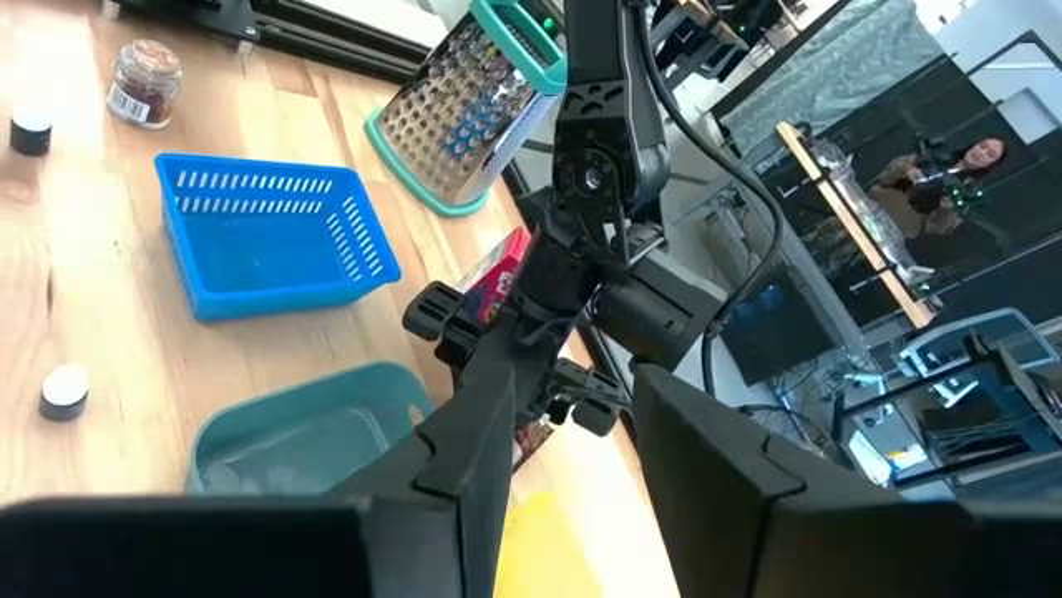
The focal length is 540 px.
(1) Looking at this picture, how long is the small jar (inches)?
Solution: 2.4 inches
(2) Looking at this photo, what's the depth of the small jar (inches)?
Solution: 15.4 inches
